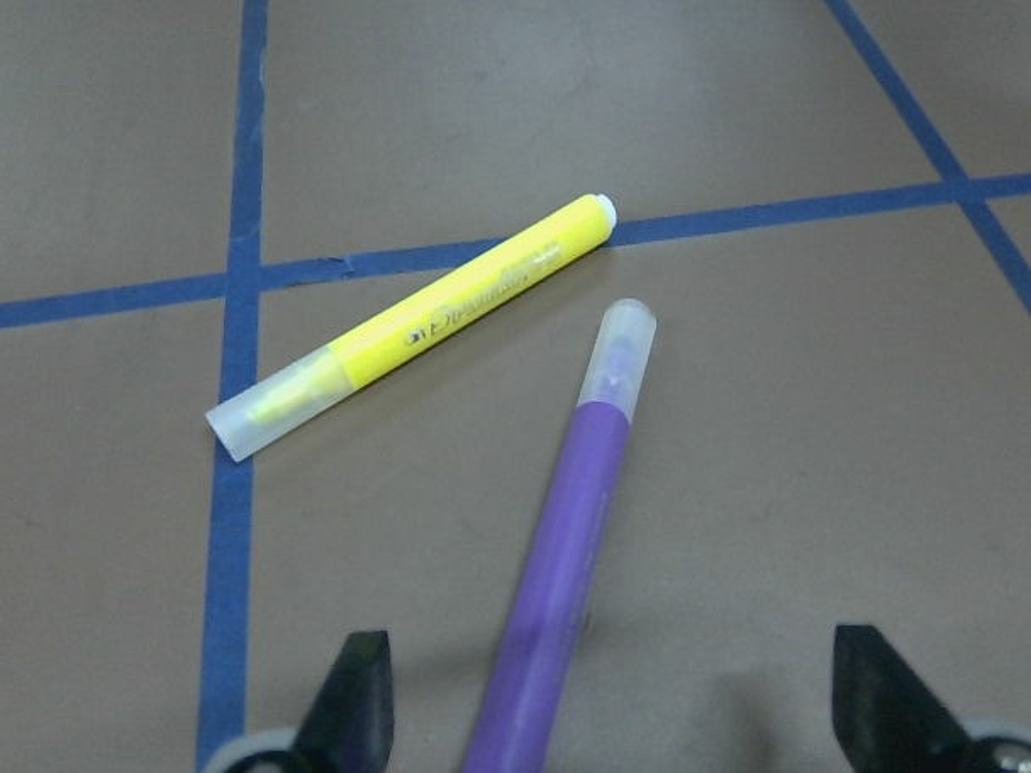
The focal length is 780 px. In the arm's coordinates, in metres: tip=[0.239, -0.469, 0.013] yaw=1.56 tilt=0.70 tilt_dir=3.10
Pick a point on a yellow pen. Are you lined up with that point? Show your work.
Yellow pen: at (417, 324)
Spot straight below the gripper: (601, 670)
Gap right in the picture: about -0.047 m
Gap up in the picture: about 0.088 m
Picture right, in the arm's axes = (cos(yaw), sin(yaw)) = (cos(1.56), sin(1.56)) = (0.011, 1.000)
Picture up, in the arm's axes = (-sin(yaw), cos(yaw)) = (-1.000, 0.011)
Move = gap right * picture right + gap up * picture up = -0.047 * (0.011, 1.000) + 0.088 * (-1.000, 0.011) = (-0.089, -0.046) m
Goal = tip + move = (0.239, -0.469) + (-0.089, -0.046) = (0.150, -0.515) m
Length of the move = sqrt((-0.089)^2 + (-0.046)^2) = 0.100 m
Lined up (within 0.02 m)? 0.100 >= 0.02, so no
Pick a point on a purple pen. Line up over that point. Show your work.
Purple pen: at (562, 587)
Spot straight below the gripper: (601, 670)
Gap right in the picture: about -0.009 m
Gap up in the picture: about 0.017 m
Picture right, in the arm's axes = (cos(yaw), sin(yaw)) = (cos(1.56), sin(1.56)) = (0.011, 1.000)
Picture up, in the arm's axes = (-sin(yaw), cos(yaw)) = (-1.000, 0.011)
Move = gap right * picture right + gap up * picture up = -0.009 * (0.011, 1.000) + 0.017 * (-1.000, 0.011) = (-0.017, -0.009) m
Goal = tip + move = (0.239, -0.469) + (-0.017, -0.009) = (0.222, -0.478) m
Length of the move = sqrt((-0.017)^2 + (-0.009)^2) = 0.019 m
Already lined up (within 0.02 m)? 0.019 < 0.02, so yes
